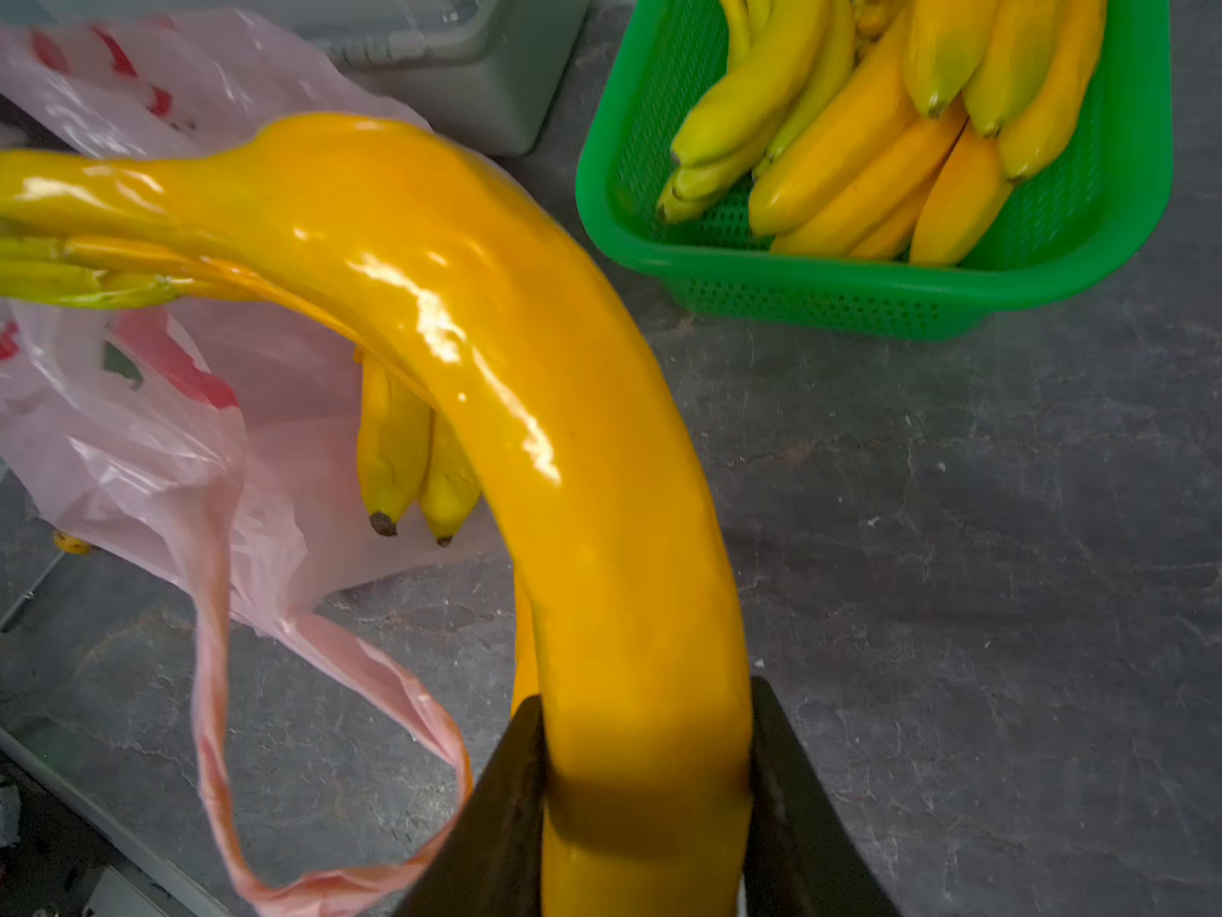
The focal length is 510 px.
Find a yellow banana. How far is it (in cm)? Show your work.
Pixel: (940, 68)
Edge pixels: (907, 53), (980, 60)
Apparent size = √((980 - 907)² + (60 - 53)²) = 73 px
Actual size ≈ 3.1 cm
Depth = focal length × actual size / apparent size = 510 × 3.1 / 73 = 21.7 cm
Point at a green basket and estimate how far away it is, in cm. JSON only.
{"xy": [1083, 215], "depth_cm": 23.5}
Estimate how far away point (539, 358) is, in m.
0.072
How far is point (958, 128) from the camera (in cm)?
26.9
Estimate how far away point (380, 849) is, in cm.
28.7
